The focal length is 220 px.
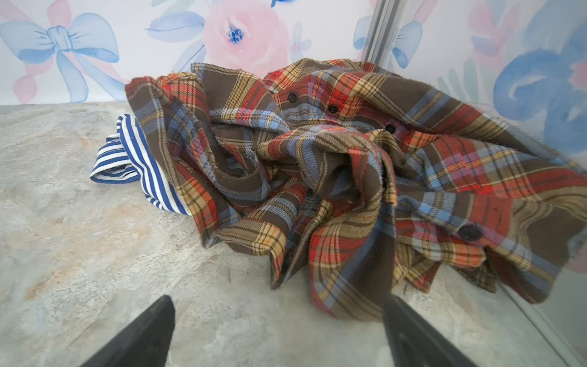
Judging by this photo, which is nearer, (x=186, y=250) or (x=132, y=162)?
(x=186, y=250)

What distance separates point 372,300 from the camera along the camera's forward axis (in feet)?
0.517

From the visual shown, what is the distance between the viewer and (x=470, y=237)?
0.175m

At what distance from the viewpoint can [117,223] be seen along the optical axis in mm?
203

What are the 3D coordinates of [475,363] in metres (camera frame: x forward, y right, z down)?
(0.168, 0.130, 0.120)

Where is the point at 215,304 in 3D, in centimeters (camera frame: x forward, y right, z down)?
(16.9, -6.1, 8.8)

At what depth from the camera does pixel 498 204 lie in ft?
0.566

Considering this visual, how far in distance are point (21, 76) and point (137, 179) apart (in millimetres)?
294

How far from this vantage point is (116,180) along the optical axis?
9.14 inches

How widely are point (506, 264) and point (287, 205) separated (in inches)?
7.09

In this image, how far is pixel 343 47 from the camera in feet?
1.368

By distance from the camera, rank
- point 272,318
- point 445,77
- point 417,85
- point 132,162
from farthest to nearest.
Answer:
1. point 445,77
2. point 417,85
3. point 132,162
4. point 272,318

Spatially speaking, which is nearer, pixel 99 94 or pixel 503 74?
pixel 503 74

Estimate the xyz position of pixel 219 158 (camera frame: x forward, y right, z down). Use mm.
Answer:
(184, -64, -20)

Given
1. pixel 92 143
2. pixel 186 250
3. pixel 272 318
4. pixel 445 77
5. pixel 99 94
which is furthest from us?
pixel 99 94

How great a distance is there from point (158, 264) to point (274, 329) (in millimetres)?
109

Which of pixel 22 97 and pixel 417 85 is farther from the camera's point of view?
pixel 22 97

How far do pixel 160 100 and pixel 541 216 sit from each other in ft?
0.964

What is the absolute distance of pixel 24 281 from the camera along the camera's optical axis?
161 millimetres

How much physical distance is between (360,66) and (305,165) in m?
0.288

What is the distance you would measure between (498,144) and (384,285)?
18.5cm

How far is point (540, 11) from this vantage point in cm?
22.4

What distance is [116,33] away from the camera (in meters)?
0.313
